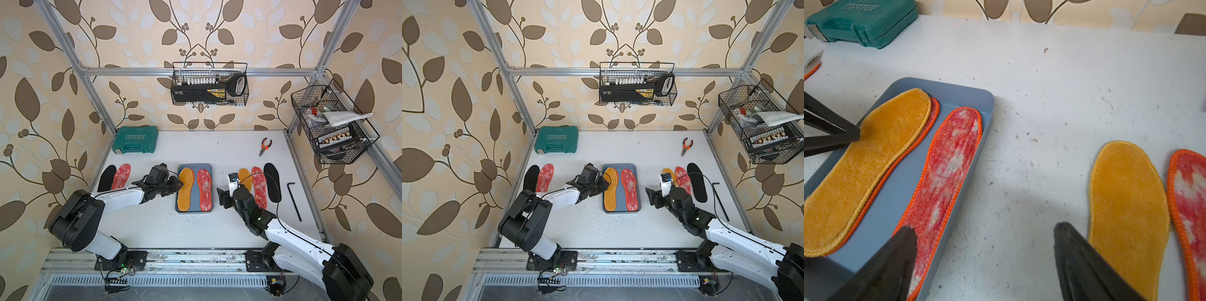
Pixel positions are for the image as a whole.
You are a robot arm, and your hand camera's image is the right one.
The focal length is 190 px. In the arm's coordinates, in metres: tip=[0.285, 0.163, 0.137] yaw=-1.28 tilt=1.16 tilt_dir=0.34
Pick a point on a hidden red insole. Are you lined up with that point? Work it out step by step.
Hidden red insole: pixel (933, 111)
Going straight down, the gripper lands at: (996, 267)
Offset right in the picture ≈ -0.095 m
Offset up in the picture ≈ 0.202 m
Picture right, in the arm's axes = (cos(yaw), sin(yaw)) = (cos(-1.28), sin(-1.28)) = (0.287, -0.958)
Picture up, in the arm's axes = (-sin(yaw), cos(yaw)) = (0.958, 0.287)
Move = offset right × picture right + offset up × picture up = -0.095 × (0.287, -0.958) + 0.202 × (0.958, 0.287) = (0.166, 0.149) m
New position = tip + move = (0.285, 0.163) + (0.166, 0.149) = (0.451, 0.312) m
Length of the move = √(0.166² + 0.149²) = 0.223 m
Lined up (within 0.02 m)? 0.223 ≥ 0.02, so no
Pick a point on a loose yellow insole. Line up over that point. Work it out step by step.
Loose yellow insole: pixel (1127, 198)
Going straight down, the gripper lands at: (996, 267)
Offset right in the picture ≈ 0.153 m
Offset up in the picture ≈ 0.060 m
Picture right, in the arm's axes = (cos(yaw), sin(yaw)) = (cos(-1.28), sin(-1.28)) = (0.287, -0.958)
Picture up, in the arm's axes = (-sin(yaw), cos(yaw)) = (0.958, 0.287)
Move = offset right × picture right + offset up × picture up = 0.153 × (0.287, -0.958) + 0.060 × (0.958, 0.287) = (0.101, -0.129) m
New position = tip + move = (0.285, 0.163) + (0.101, -0.129) = (0.386, 0.034) m
Length of the move = √(0.101² + (-0.129)²) = 0.164 m
Lined up to begin with (within 0.02 m)? 0.164 ≥ 0.02, so no
